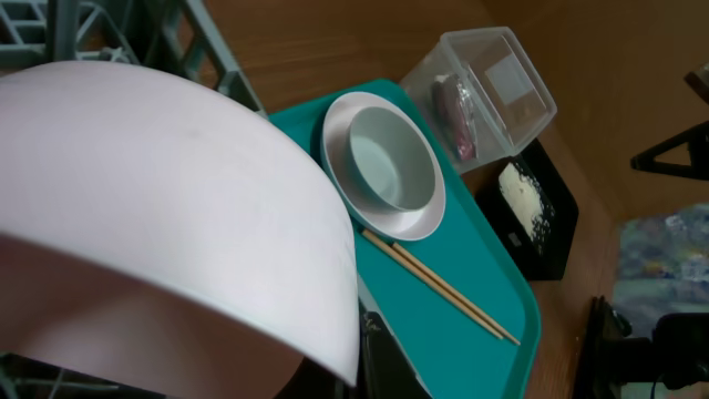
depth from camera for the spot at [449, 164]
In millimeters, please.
511
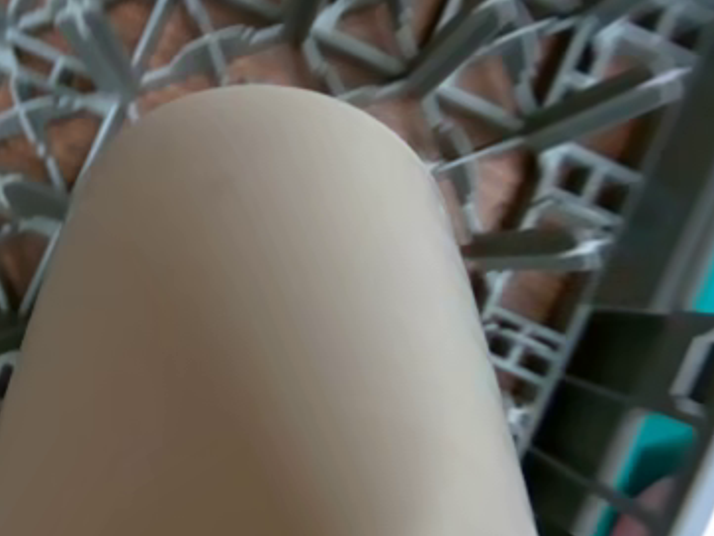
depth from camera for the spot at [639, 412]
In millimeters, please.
227
